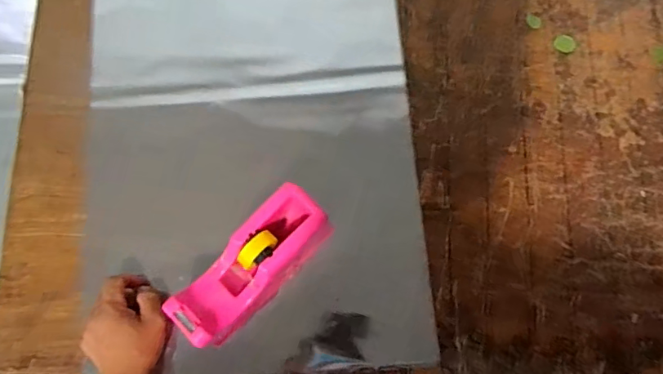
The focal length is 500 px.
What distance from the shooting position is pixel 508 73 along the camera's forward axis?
2.234 ft

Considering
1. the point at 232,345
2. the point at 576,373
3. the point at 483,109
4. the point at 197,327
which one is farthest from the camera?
the point at 232,345

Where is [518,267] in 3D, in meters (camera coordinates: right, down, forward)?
(0.229, 0.099, 0.619)

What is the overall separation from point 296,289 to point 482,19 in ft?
2.880

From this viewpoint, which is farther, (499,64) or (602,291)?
(499,64)

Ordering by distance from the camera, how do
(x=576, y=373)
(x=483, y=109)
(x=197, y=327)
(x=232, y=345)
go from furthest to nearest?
(x=232, y=345) > (x=483, y=109) > (x=576, y=373) > (x=197, y=327)

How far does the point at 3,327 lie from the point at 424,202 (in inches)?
21.26

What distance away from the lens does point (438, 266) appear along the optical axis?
24.42 inches

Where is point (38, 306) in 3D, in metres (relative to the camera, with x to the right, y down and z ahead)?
(-0.357, 0.146, 0.609)

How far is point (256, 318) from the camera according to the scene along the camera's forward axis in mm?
1338

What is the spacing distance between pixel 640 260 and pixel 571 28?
32.0 centimetres

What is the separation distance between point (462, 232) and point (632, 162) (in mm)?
241

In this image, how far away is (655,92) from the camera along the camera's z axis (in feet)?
2.197

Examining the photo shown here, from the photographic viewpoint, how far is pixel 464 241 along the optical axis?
62.8cm

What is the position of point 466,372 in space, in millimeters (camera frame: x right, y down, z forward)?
(158, 218, 589)

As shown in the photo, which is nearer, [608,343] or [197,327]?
[197,327]

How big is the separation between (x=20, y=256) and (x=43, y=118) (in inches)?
7.25

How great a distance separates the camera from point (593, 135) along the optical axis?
0.657m

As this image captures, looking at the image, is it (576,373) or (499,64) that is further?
(499,64)

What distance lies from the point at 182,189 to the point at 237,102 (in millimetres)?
144

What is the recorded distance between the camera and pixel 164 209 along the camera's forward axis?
2.257 feet

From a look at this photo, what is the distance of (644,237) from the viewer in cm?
62.7

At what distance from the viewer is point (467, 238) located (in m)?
0.628
